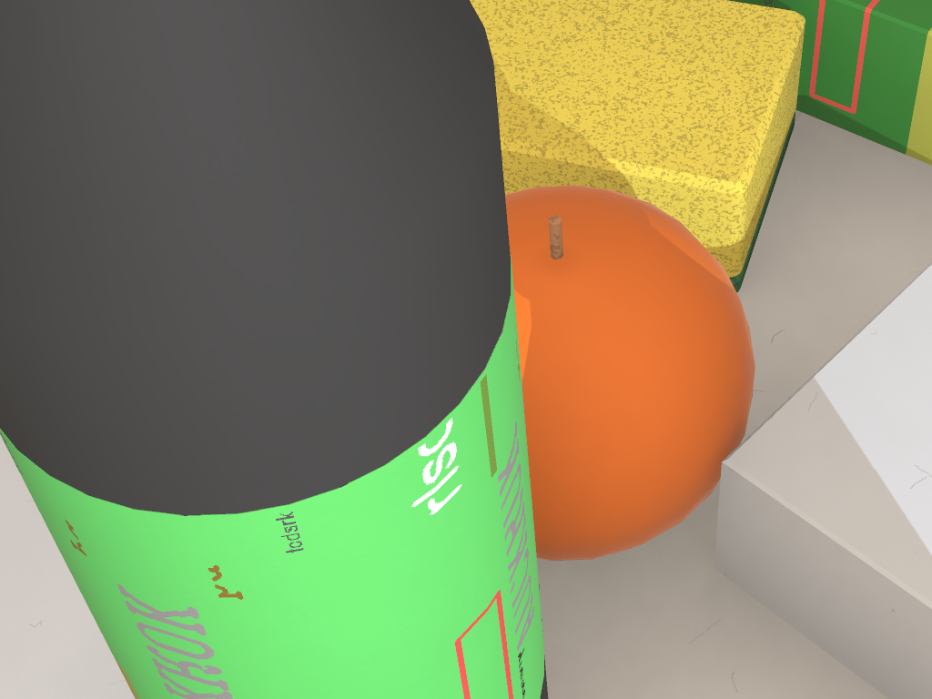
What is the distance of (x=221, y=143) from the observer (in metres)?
0.168

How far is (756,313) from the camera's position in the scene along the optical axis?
0.412 meters

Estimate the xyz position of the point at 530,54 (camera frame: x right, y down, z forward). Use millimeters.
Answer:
(17, -76, 421)

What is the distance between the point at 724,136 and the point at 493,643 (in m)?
0.176

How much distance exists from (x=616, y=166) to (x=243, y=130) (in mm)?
234

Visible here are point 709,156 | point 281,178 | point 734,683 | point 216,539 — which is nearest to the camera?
point 281,178

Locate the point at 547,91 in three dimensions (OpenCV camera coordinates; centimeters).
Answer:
(2.1, -6.5, 41.1)

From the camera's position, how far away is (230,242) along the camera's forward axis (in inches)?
6.82

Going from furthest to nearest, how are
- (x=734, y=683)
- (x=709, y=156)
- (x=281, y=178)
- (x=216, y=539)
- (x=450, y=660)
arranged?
(x=709, y=156)
(x=734, y=683)
(x=450, y=660)
(x=216, y=539)
(x=281, y=178)

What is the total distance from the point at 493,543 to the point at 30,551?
176 mm

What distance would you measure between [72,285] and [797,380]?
0.255m

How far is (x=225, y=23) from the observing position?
0.164 m

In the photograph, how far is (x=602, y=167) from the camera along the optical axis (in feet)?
1.297

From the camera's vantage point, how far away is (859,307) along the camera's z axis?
0.411 metres

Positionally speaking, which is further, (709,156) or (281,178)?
(709,156)

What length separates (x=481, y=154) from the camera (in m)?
0.193

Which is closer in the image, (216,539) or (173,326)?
(173,326)

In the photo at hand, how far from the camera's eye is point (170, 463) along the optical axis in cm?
19.6

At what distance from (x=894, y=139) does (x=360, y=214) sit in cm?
29.4

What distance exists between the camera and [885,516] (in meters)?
0.321

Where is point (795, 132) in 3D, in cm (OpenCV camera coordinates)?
(9.1, -6.0, 45.1)

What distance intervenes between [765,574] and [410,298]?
182 mm
